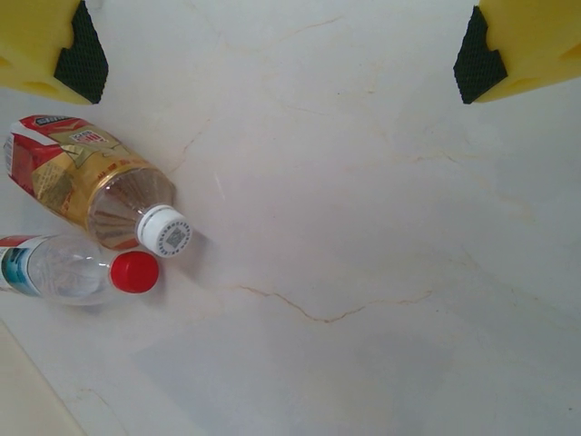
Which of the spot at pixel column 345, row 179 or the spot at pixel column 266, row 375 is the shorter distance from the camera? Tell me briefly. The spot at pixel column 345, row 179 sits closer.
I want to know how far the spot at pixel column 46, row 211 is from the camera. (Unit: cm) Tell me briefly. Roughly 40.2 cm.
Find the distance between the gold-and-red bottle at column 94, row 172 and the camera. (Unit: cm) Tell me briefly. That's 23.4 cm.
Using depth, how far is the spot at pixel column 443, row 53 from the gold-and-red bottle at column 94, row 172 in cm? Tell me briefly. Straight line: 21.6 cm.
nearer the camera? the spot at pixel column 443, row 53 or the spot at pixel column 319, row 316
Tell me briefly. Closer: the spot at pixel column 443, row 53
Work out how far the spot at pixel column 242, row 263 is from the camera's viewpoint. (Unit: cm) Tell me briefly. I'd say 24.1 cm.
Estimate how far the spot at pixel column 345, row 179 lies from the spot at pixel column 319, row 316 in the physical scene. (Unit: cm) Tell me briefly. 8.2 cm or so.
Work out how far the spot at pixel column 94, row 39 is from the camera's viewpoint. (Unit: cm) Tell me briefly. The spot at pixel column 94, row 39 sits about 8.9 cm away.
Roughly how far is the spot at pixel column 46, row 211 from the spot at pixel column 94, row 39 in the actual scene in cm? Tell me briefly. Straight line: 38.8 cm.
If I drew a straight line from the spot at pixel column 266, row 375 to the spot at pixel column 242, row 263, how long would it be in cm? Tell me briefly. Somewhere around 7.7 cm.
